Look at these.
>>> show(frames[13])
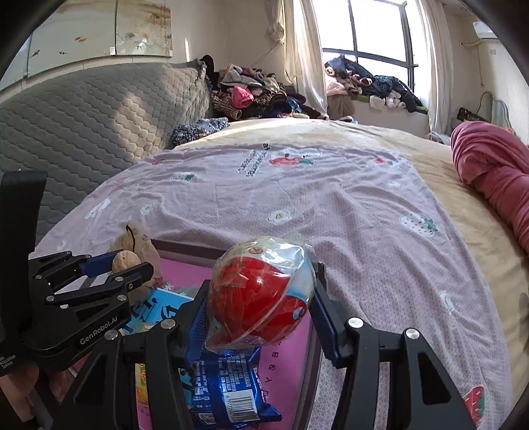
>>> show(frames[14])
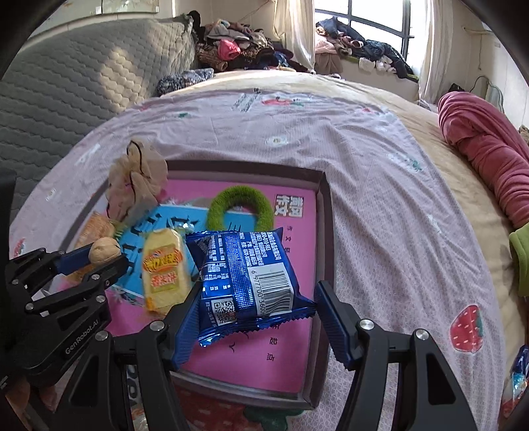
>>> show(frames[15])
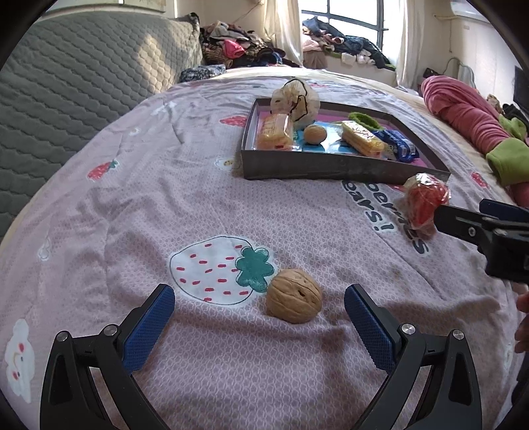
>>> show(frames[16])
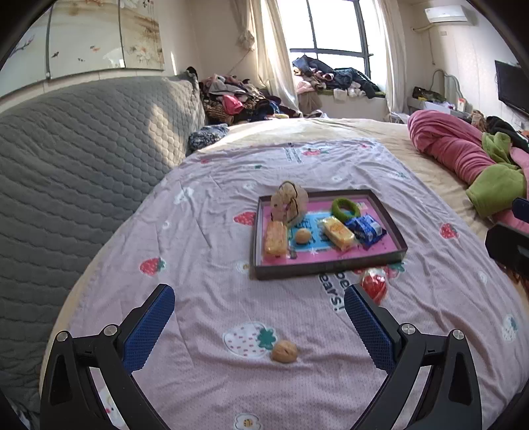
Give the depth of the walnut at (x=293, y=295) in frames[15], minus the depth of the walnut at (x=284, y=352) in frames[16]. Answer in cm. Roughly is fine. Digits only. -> -12
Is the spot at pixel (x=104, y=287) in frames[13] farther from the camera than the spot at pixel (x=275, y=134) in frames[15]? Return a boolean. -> false
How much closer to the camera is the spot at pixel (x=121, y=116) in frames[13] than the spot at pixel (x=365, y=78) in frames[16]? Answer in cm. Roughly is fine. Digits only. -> 148
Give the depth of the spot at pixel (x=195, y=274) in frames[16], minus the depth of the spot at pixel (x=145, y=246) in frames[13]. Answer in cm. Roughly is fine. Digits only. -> 17
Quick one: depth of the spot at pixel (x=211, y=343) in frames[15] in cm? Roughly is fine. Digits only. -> 10
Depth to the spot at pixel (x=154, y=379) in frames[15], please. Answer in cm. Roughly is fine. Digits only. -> 8
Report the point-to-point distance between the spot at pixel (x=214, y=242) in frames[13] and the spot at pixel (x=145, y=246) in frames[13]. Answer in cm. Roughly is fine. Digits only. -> 10
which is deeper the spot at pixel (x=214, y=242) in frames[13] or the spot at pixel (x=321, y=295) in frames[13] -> spot at pixel (x=214, y=242) in frames[13]
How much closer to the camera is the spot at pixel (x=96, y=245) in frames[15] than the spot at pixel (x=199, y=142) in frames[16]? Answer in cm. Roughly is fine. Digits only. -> 101
